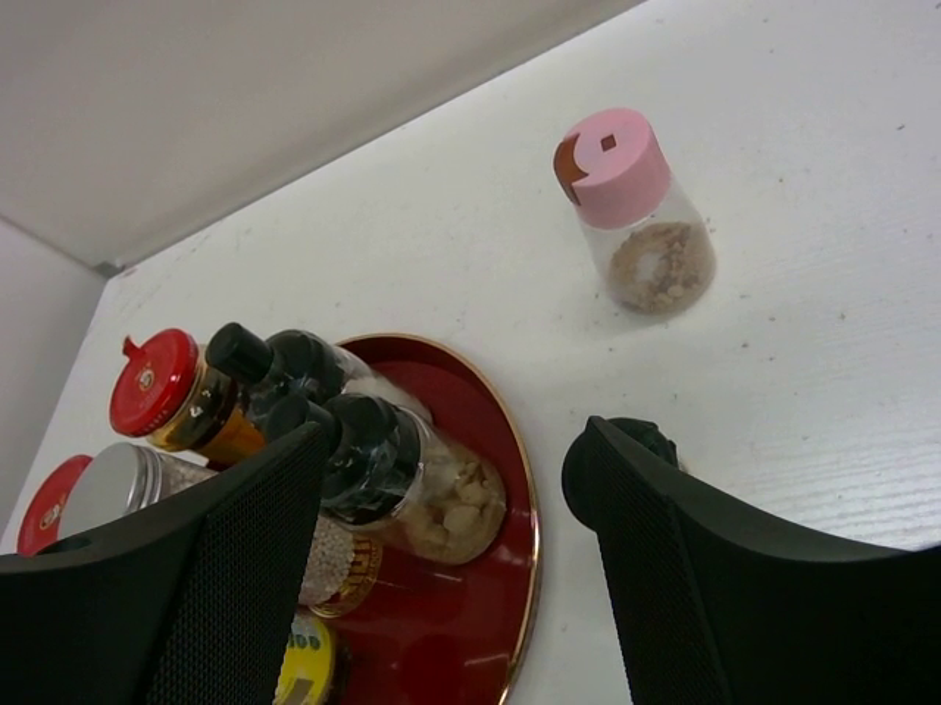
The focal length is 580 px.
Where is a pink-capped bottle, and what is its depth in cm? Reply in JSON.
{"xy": [644, 231], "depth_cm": 27.9}
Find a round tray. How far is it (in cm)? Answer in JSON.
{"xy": [438, 639], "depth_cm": 31.2}
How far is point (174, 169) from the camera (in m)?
0.680
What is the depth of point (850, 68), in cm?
33.9
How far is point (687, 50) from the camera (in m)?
0.415
